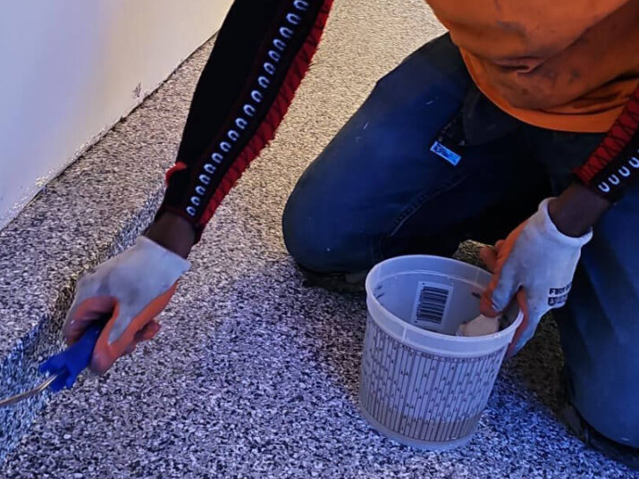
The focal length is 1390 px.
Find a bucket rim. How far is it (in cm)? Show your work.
Position in the image: (431, 336)
Opposite edges: (365, 283), (511, 340)
Size in pixels = √((511 - 365)² + (340 - 283)²) = 157 px
Physical size ≈ 15.8 cm
Distance = focal length · physical size / size in pixels = 1390 · 15.8 / 157 = 139.9 cm
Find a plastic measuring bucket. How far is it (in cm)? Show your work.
Position in the image: (427, 352)
Opposite edges: (427, 256), (427, 448)
Size in pixels = 448 - 256 = 192 px
Physical size ≈ 20.4 cm
Distance = focal length · physical size / size in pixels = 1390 · 20.4 / 192 = 147.7 cm
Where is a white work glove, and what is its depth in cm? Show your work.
Position in the image: (532, 272)
Opposite edges: (508, 356), (550, 200)
Size in pixels = √((550 - 508)² + (356 - 200)²) = 162 px
Physical size ≈ 16.6 cm
Distance = focal length · physical size / size in pixels = 1390 · 16.6 / 162 = 142.4 cm
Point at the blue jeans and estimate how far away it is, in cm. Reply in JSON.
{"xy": [623, 272], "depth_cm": 151.3}
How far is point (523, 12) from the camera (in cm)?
140.7
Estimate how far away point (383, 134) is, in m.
1.71
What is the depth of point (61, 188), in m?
1.71
